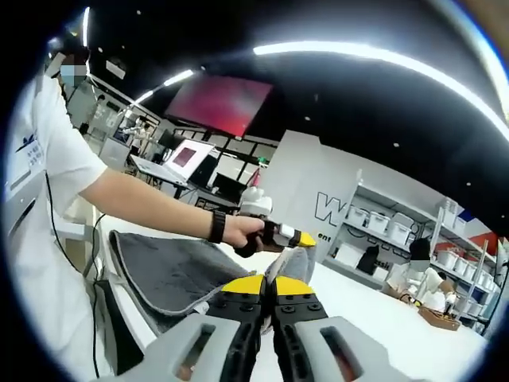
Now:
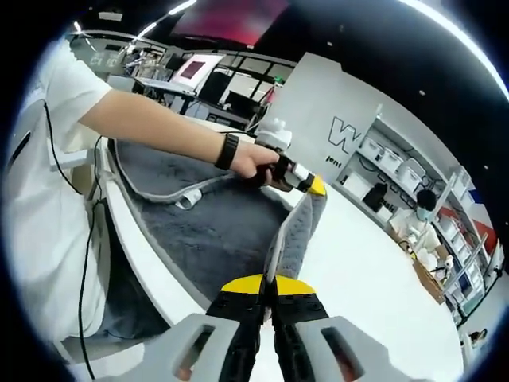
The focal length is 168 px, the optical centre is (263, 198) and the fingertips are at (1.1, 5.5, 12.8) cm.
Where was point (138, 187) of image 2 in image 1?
[150, 299]
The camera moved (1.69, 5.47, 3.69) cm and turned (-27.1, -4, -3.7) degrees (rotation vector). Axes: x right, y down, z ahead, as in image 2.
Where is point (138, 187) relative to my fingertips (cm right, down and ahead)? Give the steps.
Match in image 1: (150, 299)
Lens distortion: too large to triangulate
Estimated depth ≈ 18.1 cm
Right of the camera ≈ -16.9 cm
Down from the camera ≈ -1.5 cm
From the fingertips = (right, down, depth) − fingertips = (-16.9, -1.5, 18.1) − (1.1, 5.5, 12.8) = (-18.0, -7.0, 5.3) cm
Between the fingers? no
